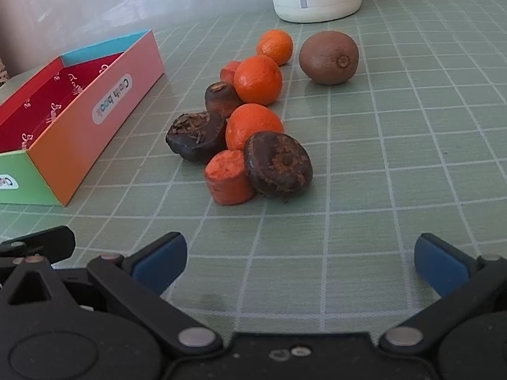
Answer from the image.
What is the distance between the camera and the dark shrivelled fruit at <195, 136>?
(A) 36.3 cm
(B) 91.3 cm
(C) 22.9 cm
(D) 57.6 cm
C
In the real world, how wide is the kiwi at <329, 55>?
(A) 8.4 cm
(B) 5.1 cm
B
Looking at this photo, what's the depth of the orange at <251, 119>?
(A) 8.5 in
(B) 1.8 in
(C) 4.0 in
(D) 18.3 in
A
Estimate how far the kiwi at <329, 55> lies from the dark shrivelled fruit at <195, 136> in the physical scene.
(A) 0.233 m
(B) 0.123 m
B
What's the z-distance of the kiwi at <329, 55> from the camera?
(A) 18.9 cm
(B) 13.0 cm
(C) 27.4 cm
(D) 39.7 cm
C
